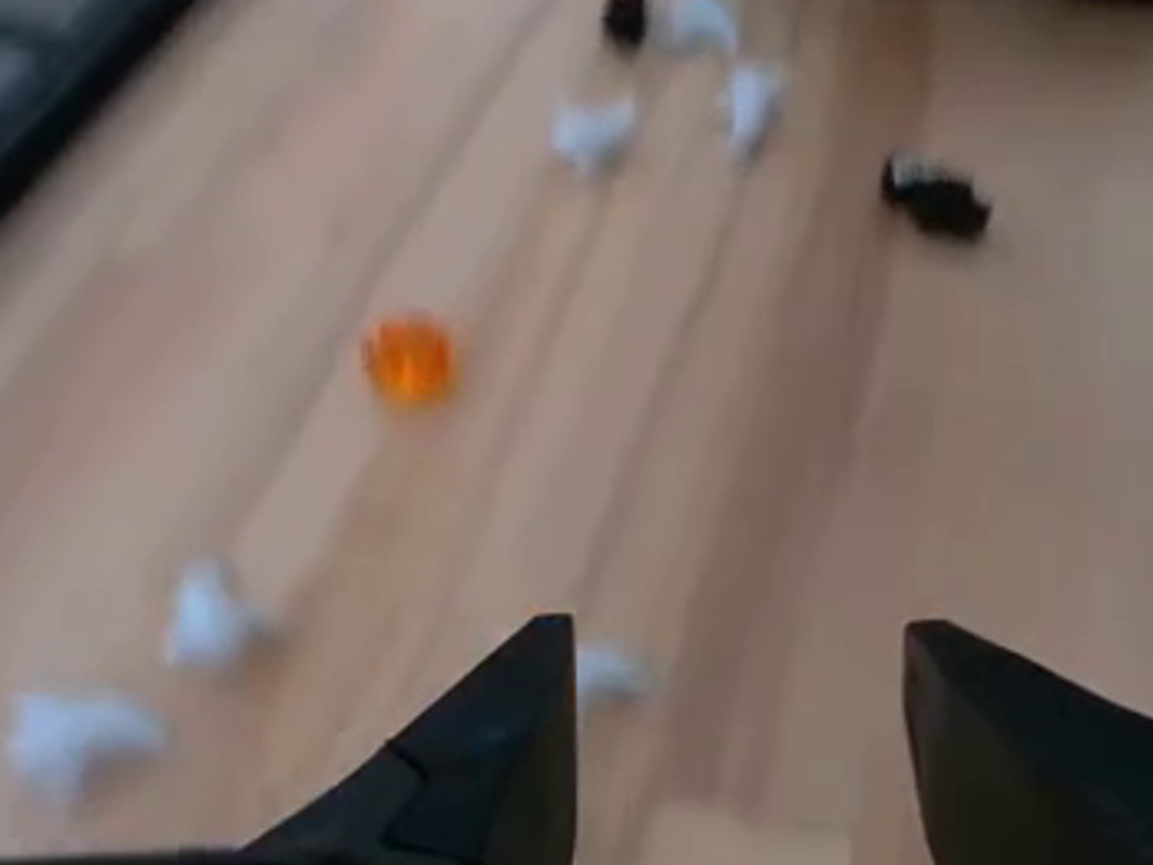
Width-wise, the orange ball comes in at 0.9 inches.
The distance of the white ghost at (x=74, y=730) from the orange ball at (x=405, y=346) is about 4.7 inches.
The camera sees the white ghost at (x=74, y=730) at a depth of 9.1 inches.
